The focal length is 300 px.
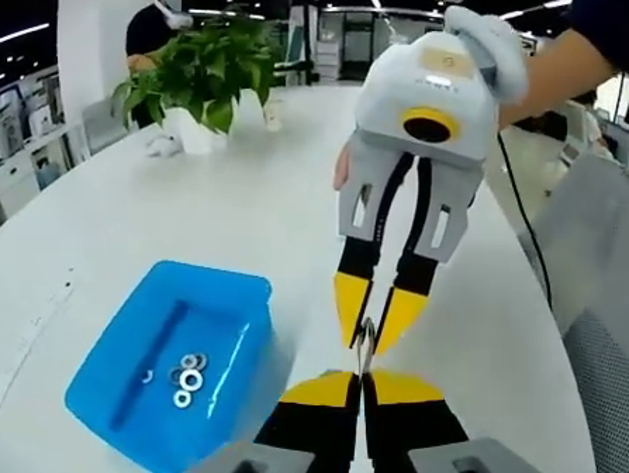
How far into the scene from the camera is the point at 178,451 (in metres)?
0.156

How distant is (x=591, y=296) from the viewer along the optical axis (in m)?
0.218

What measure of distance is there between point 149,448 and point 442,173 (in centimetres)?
28.3

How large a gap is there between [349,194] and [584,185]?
0.322 metres

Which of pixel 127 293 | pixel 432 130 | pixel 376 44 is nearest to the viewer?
pixel 432 130

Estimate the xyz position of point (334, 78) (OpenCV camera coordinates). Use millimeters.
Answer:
(319, -3312, 5585)

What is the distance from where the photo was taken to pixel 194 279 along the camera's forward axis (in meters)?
0.254

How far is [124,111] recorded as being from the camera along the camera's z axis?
0.465 meters

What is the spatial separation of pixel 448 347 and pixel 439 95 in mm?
205

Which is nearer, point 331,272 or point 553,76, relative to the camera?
point 553,76

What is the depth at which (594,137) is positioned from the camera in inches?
55.21

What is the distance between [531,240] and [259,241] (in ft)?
1.188

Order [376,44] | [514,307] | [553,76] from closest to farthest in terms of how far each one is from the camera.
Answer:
[553,76]
[514,307]
[376,44]

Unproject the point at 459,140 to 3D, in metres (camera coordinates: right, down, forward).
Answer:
(0.069, -0.047, 0.126)

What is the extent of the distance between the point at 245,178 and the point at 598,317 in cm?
57.2

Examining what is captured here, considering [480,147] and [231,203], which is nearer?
[480,147]

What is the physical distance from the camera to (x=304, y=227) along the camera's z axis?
1.262 feet

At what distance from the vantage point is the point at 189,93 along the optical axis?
0.490 m

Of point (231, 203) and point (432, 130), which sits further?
point (231, 203)

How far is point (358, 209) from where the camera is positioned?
19.1cm

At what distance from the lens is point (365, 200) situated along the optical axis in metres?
0.179

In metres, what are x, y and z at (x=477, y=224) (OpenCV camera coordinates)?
(0.229, -0.017, 0.374)

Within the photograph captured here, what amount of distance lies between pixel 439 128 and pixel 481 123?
2.0cm
